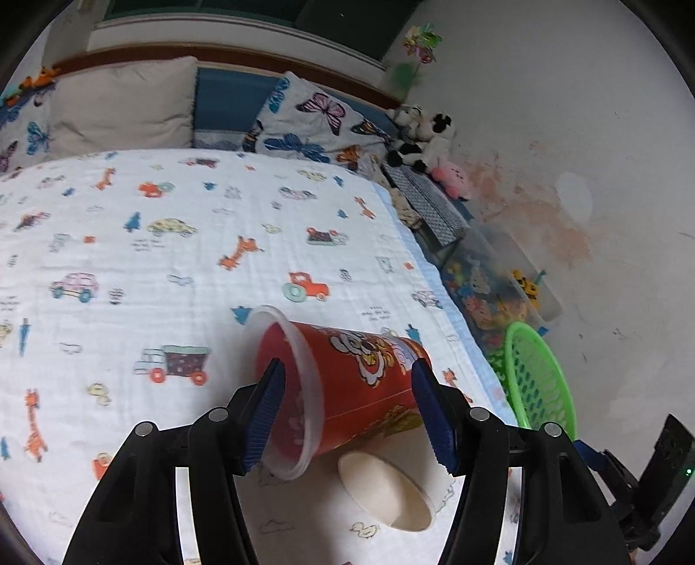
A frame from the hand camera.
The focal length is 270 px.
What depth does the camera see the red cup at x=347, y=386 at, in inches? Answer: about 4.6 in
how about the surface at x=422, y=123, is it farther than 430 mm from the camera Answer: yep
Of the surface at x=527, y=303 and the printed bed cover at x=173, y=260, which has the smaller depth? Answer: the printed bed cover at x=173, y=260
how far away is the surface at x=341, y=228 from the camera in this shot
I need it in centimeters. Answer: about 33.3 cm
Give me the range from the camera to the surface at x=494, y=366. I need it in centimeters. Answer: about 32.6 cm
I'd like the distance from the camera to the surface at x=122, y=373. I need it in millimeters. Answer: about 126 mm
